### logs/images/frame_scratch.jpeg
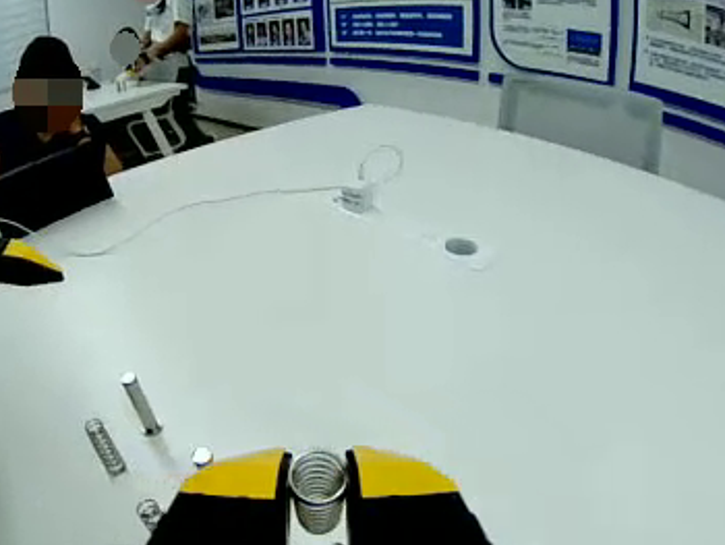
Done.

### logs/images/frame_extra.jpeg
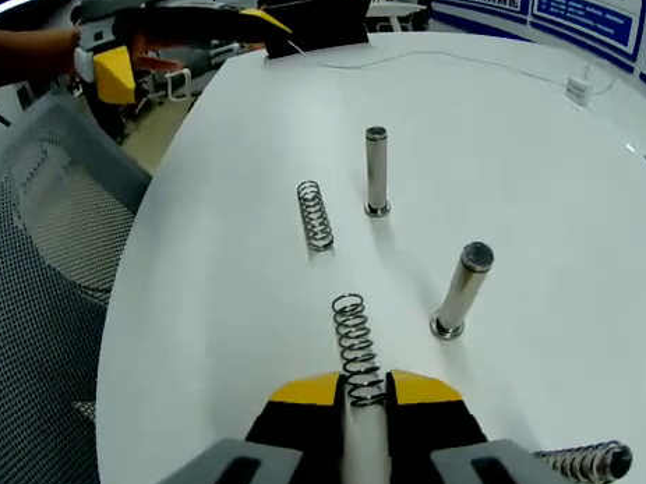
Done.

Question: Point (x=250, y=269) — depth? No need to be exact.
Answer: Roughly 17 cm

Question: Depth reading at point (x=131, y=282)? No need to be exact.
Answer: Roughly 18 cm

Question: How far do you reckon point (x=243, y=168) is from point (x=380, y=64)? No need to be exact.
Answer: Roughly 32 cm

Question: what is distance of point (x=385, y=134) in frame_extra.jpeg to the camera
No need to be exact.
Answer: Roughly 14 cm

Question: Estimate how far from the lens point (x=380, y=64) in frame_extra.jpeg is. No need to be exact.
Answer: Roughly 41 cm

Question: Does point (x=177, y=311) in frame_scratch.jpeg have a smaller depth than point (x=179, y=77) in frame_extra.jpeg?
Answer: Yes

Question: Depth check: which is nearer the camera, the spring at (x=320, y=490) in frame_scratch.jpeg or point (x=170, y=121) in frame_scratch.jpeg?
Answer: The spring at (x=320, y=490) in frame_scratch.jpeg

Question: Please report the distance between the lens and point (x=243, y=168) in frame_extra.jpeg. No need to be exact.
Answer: Roughly 25 cm

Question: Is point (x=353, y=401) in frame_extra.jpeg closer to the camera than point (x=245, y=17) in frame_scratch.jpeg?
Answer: Yes

